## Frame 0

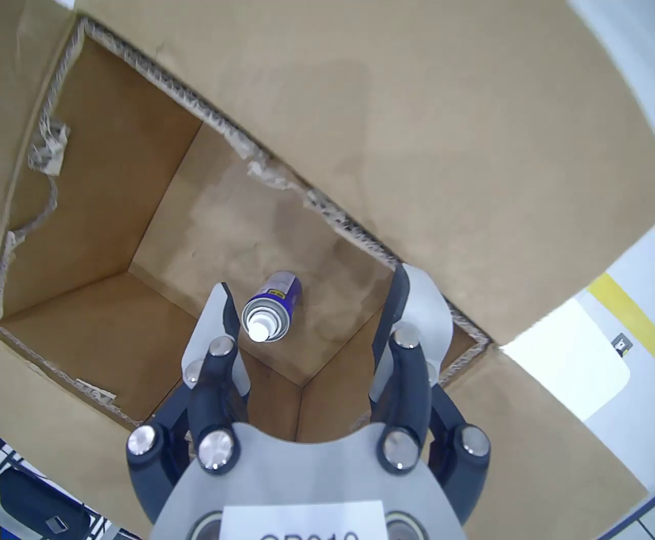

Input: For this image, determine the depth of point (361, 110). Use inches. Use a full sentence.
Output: From the viewpoint of this photo, point (361, 110) is 4.3 inches away.
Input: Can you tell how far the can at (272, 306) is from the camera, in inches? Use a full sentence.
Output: From the lens, the can at (272, 306) is about 8.2 inches away.
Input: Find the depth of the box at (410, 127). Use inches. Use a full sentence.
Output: From the lens, the box at (410, 127) is about 4.3 inches away.
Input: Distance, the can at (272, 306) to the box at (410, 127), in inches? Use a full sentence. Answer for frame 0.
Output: The actual distance between the can at (272, 306) and the box at (410, 127) is close to 6.4 inches.
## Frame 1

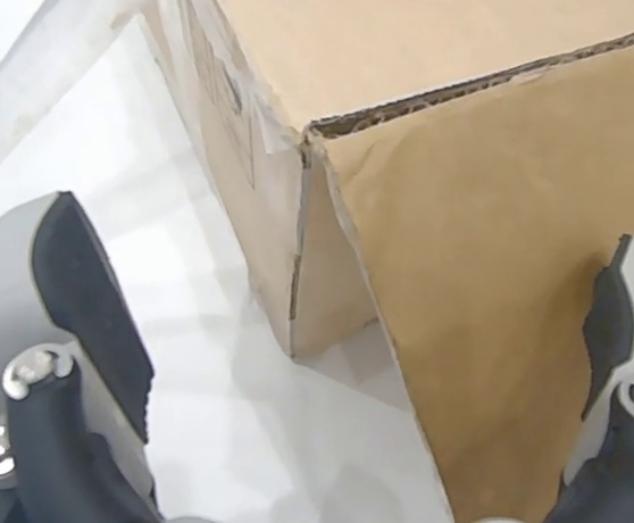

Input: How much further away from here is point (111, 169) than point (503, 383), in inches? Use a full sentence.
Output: The depth gap between point (503, 383) and the farther point (111, 169) is 6.4 inches.
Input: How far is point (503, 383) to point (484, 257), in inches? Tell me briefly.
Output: As the crow flies, point (503, 383) to point (484, 257) is 1.3 inches.
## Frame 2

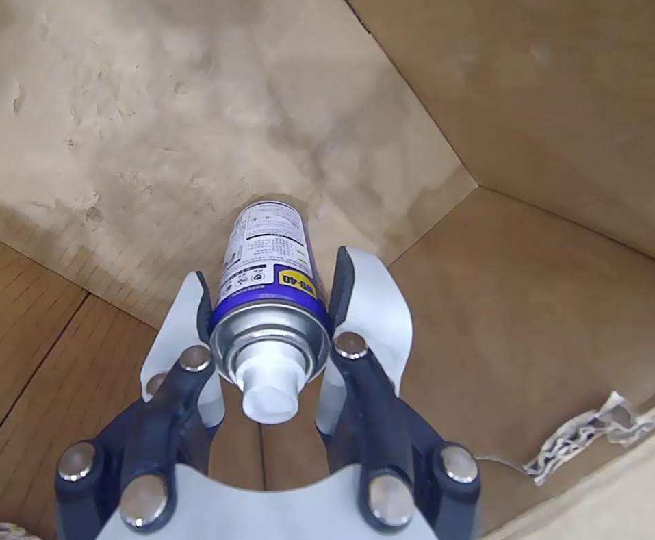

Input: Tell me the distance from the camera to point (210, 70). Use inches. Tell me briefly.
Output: Point (210, 70) appears at a camera distance of 6.0 inches.
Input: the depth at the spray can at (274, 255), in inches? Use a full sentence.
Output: Looking through the camera, the spray can at (274, 255) is about 4.6 inches away.
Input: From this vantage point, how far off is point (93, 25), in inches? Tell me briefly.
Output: The camera sees point (93, 25) at a depth of 5.1 inches.
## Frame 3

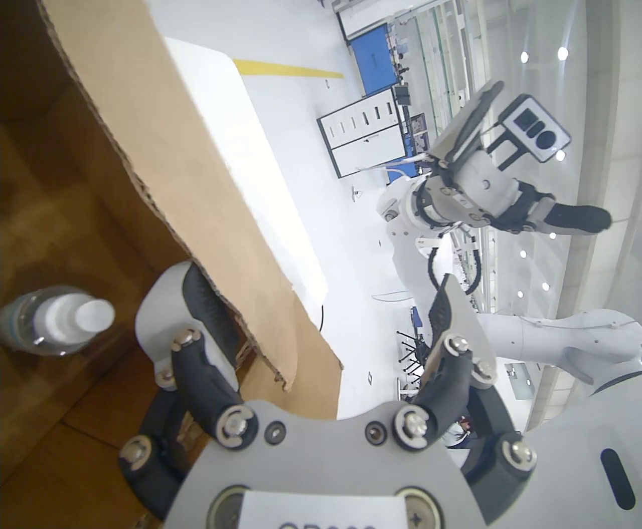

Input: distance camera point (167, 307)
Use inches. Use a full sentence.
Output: The estimated depth of point (167, 307) from the camera is 3.1 inches.
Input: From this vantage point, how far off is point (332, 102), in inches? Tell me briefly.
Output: Point (332, 102) appears at a camera distance of 121.8 inches.
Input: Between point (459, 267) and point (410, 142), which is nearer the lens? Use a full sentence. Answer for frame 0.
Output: Between point (410, 142) and point (459, 267), the one closer to the camera is point (410, 142).
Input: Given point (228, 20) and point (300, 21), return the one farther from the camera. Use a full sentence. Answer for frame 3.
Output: As for point (228, 20) and point (300, 21), the farther away is point (300, 21).
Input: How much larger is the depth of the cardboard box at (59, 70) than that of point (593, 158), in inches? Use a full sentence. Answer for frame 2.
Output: From the camera, the cardboard box at (59, 70) is more distant than point (593, 158) by 1.0 inches.
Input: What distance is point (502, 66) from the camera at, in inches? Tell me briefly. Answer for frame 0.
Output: Point (502, 66) has a depth from the camera of 3.6 inches.
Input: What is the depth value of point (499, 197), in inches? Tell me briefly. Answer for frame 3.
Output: Point (499, 197) is at a depth of 8.0 inches.
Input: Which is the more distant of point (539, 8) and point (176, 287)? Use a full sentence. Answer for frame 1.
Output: Of the pair point (539, 8) and point (176, 287), the one farther out is point (176, 287).
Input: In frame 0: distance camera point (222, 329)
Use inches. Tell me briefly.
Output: In camera coordinates, point (222, 329) has a depth of 3.7 inches.
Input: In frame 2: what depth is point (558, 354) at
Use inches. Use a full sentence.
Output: The distance between the camera and point (558, 354) comes out to 5.6 inches.
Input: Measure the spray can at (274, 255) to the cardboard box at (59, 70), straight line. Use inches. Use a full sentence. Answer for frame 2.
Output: The actual distance between the spray can at (274, 255) and the cardboard box at (59, 70) is close to 5.6 inches.
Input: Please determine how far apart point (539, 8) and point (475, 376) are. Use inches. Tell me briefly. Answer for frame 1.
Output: From point (539, 8) to point (475, 376) it is 3.8 inches.
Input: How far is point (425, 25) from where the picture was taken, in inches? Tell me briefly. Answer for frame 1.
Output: Point (425, 25) lies at roughly 5.2 inches from the camera.
